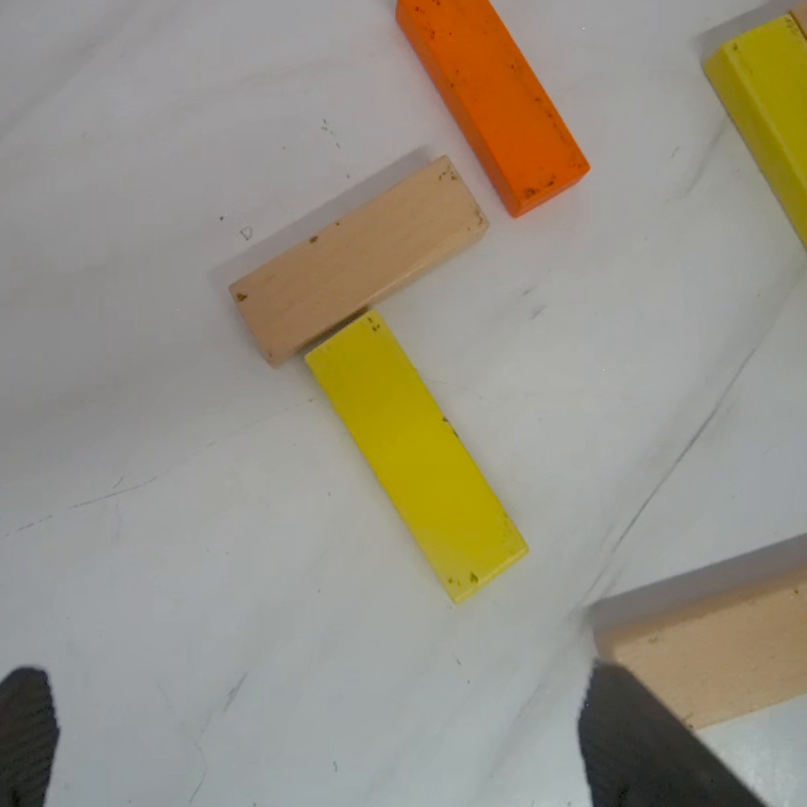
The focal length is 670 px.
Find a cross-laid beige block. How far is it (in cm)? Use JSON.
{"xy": [356, 259], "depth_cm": 23.1}
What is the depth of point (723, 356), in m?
0.236
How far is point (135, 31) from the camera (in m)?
0.263
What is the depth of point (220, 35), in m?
0.262
